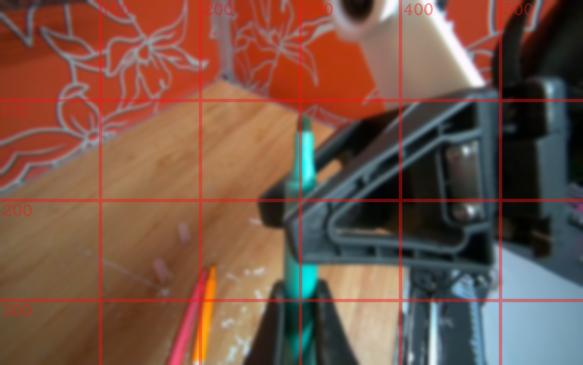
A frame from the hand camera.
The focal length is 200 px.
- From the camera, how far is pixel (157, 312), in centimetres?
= 29.9
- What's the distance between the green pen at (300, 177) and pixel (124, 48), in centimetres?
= 63.6
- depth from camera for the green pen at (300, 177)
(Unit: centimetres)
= 8.2
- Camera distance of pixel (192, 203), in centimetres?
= 41.6
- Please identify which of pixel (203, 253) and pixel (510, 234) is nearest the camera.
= pixel (510, 234)
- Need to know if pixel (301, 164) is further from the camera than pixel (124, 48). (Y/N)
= N
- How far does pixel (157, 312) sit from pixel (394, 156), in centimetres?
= 38.1
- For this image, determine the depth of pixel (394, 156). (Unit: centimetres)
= 7.4
